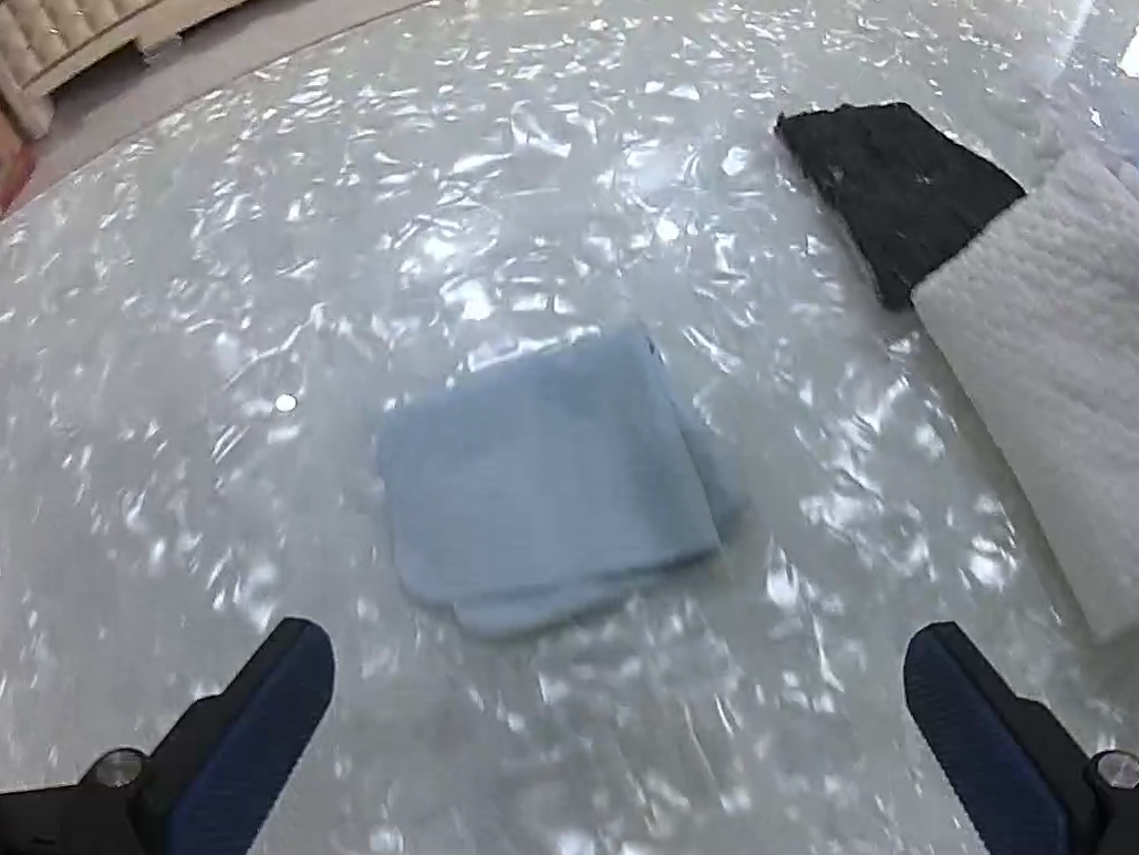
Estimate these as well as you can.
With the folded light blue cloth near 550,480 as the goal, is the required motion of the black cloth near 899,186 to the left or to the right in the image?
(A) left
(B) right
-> A
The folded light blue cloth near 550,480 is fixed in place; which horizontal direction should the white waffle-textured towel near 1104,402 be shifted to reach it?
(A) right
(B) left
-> B
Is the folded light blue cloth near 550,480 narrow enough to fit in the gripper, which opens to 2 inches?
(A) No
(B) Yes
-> A
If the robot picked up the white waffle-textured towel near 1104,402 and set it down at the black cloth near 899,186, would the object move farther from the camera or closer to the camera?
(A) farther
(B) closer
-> A
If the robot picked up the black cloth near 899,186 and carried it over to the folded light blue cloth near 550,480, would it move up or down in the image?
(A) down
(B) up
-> A
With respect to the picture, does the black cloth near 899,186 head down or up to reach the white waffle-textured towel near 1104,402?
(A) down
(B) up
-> A
